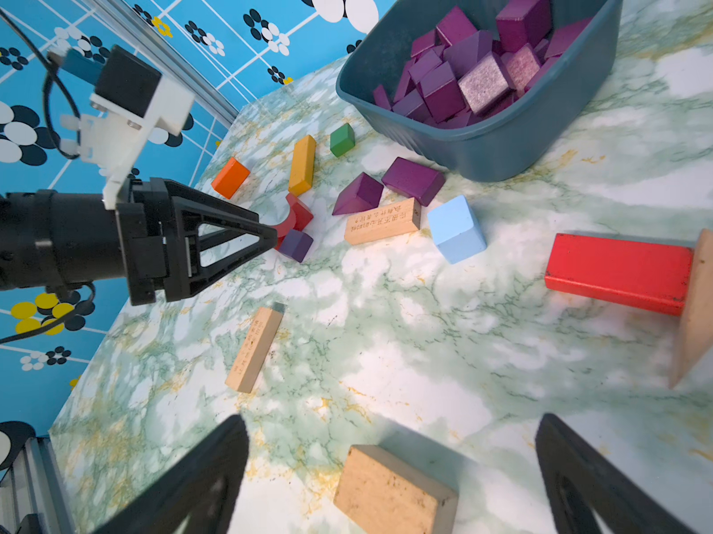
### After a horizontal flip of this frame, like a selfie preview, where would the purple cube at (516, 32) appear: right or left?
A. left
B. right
A

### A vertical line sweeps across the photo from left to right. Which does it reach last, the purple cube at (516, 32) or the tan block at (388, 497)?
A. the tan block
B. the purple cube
B

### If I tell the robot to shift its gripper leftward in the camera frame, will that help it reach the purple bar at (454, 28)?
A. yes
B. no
B

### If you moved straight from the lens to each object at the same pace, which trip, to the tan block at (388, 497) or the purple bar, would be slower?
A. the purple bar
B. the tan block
A

